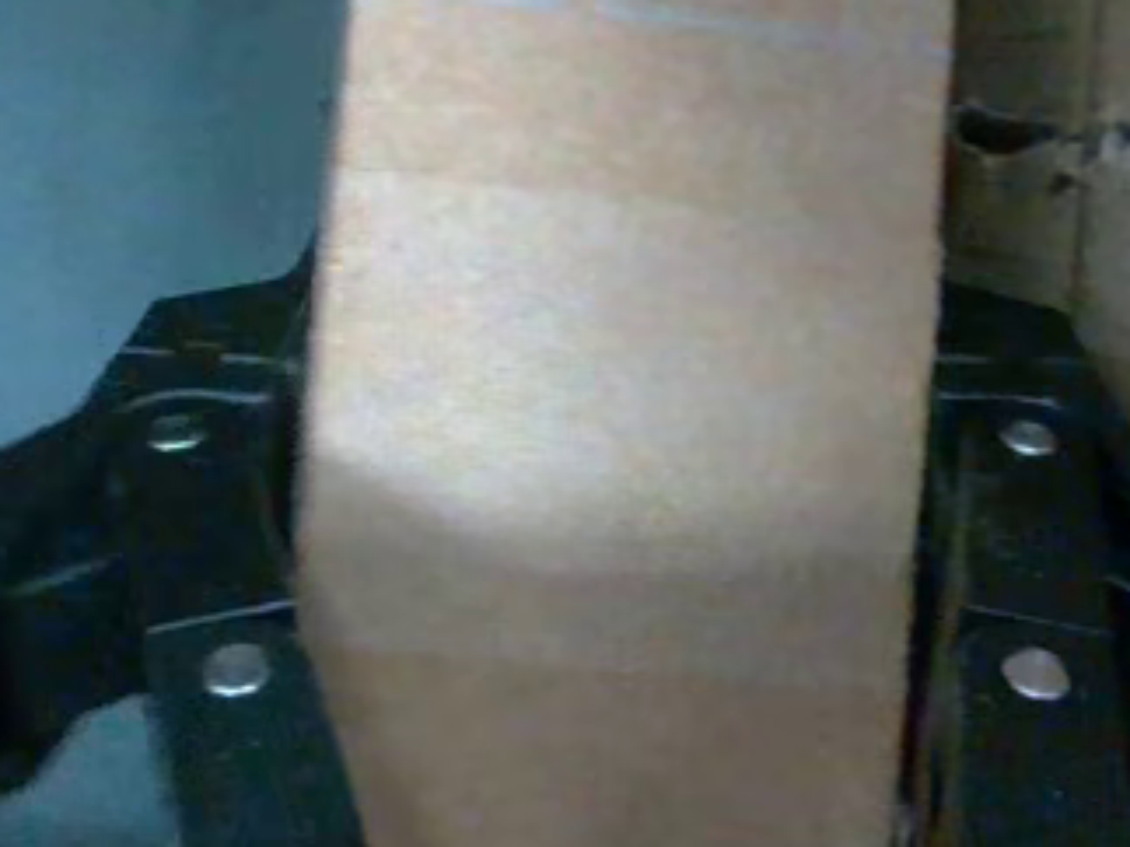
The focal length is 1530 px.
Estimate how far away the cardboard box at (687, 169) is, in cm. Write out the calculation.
Actual size ≈ 4.6 cm
Opposite edges: (336, 140), (939, 191)
Apparent size = √((939 − 336)² + (191 − 140)²) = 605 px
Distance from the camera = focal length × actual size / apparent size = 1530 × 4.6 / 605 = 11.6 cm
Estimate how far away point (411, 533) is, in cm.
11.5
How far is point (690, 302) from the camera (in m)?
0.12
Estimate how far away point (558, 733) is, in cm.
11.4
